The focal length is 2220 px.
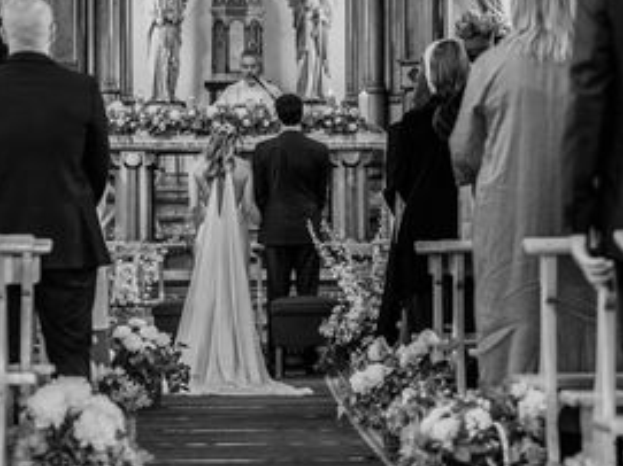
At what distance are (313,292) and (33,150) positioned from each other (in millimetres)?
6079

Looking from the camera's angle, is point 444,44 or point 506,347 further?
point 444,44

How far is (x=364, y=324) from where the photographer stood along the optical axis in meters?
11.3

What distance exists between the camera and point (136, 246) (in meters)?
15.9

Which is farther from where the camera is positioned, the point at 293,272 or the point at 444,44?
the point at 293,272

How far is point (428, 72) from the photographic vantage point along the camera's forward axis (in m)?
8.89

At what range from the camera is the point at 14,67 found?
24.5 feet

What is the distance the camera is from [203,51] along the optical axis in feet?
63.5

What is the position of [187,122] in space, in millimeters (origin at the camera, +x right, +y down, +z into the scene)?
(-985, -876, 17618)

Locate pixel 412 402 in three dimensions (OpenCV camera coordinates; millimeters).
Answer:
(378, 636, 8356)

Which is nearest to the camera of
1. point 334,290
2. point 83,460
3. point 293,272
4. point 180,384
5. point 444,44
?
point 83,460

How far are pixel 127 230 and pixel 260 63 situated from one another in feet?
6.67

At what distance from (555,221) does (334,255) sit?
7.79m

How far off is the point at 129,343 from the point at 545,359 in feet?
12.3

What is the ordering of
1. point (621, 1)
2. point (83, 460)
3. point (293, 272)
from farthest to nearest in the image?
point (293, 272) > point (83, 460) > point (621, 1)

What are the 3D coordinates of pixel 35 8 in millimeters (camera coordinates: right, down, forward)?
(-913, -746, 7322)

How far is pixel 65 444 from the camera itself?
6.72 metres

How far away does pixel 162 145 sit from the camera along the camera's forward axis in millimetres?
17570

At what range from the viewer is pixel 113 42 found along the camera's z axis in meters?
18.7

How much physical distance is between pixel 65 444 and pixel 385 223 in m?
7.19

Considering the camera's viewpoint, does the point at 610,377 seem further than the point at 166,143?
No

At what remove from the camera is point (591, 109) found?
5.19m

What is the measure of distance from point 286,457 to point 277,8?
1101 cm
